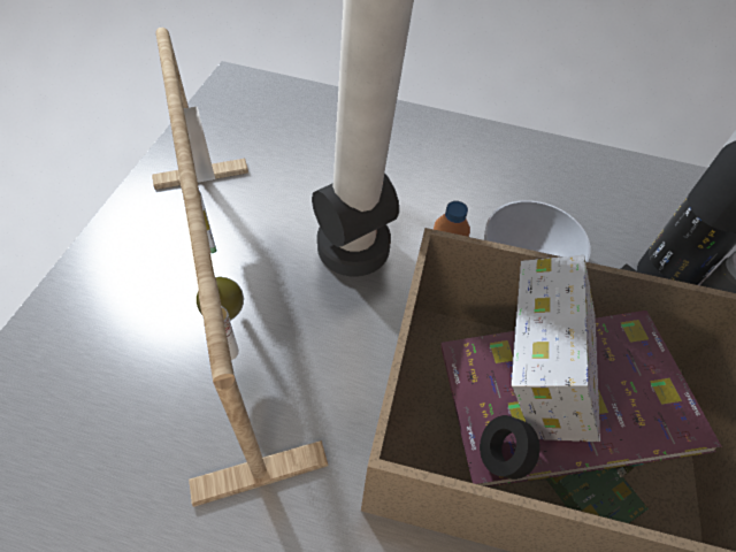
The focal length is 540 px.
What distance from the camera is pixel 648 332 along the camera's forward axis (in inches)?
24.72

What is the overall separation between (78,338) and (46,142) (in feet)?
5.974

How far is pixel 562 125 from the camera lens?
241.1 centimetres

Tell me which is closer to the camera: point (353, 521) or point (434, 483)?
point (434, 483)

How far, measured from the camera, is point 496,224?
85.2cm

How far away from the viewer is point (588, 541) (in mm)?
510

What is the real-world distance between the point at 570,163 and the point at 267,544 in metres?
0.813

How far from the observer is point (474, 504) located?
50.4cm

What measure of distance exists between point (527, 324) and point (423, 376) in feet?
0.745

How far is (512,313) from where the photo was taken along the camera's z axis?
747mm

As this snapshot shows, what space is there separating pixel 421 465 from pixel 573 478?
177 millimetres

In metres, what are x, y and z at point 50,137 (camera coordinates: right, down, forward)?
(-1.302, -0.567, 2.207)

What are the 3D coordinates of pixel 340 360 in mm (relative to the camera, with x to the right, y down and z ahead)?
(-37, 116, 741)

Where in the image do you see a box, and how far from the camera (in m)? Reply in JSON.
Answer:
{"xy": [557, 350], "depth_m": 0.505}

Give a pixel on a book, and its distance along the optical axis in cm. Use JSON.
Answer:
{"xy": [628, 403], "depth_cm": 57.8}

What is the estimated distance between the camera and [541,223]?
2.842 ft

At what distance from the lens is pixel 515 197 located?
945 millimetres

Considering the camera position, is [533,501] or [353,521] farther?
[353,521]
